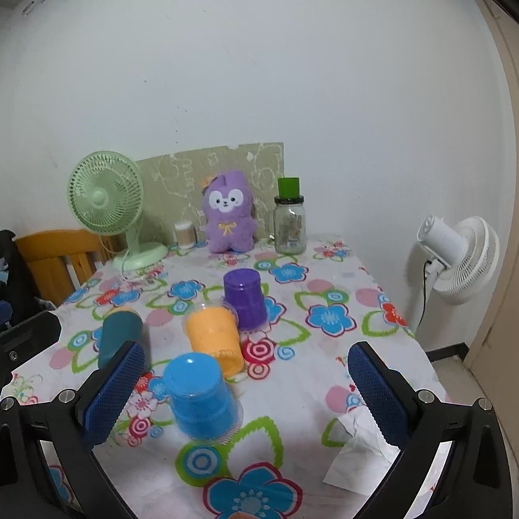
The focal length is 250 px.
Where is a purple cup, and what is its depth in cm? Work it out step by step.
Pixel: (246, 298)
Edge pixels: (237, 268), (250, 331)
Size in the image = sqrt((250 - 237)^2 + (331 - 268)^2) = 64 px
Physical size: about 9.3 cm
Distance = focal length * physical size / size in the image = 250 * 9.3 / 64 = 36.3 cm
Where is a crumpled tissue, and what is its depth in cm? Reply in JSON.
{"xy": [361, 451], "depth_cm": 16.9}
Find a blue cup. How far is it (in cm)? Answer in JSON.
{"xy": [200, 399], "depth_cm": 18.1}
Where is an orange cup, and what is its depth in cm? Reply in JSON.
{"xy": [214, 335], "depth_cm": 27.6}
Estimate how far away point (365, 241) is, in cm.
71.9
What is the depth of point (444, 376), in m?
0.880
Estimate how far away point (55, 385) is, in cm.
26.1
